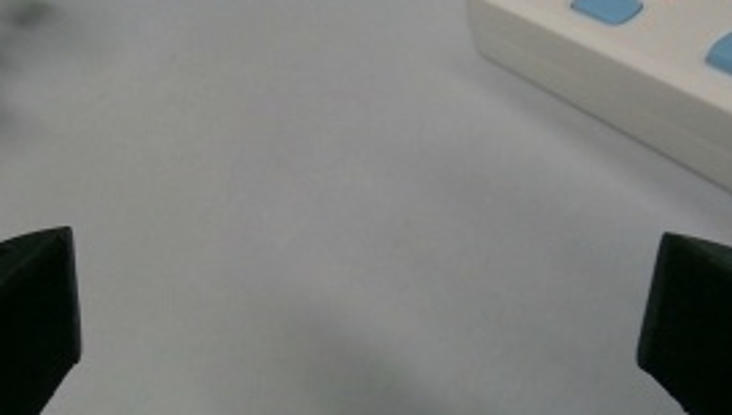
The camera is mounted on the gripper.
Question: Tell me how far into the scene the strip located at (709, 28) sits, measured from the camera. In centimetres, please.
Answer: 16.0

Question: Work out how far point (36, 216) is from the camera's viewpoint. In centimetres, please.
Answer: 24.1

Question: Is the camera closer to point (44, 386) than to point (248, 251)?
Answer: yep

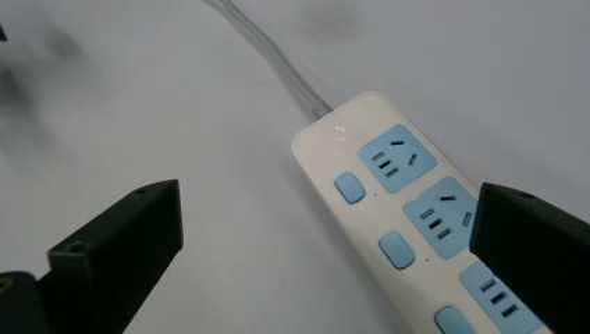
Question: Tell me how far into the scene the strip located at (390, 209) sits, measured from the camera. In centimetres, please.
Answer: 16.6

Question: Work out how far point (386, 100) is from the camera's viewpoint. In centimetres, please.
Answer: 19.4

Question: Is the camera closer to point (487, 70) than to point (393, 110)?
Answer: nope

